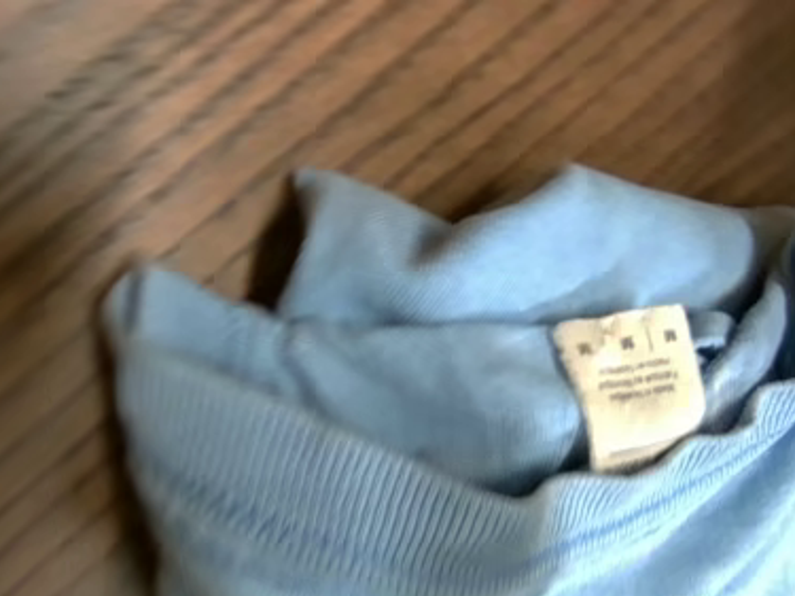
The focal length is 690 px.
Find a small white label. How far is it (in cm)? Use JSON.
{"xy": [628, 357], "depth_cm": 12.5}
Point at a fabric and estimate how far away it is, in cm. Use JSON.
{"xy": [416, 575], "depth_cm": 11.6}
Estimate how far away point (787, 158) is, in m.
0.185
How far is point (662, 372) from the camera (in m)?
0.126
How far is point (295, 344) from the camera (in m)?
0.119
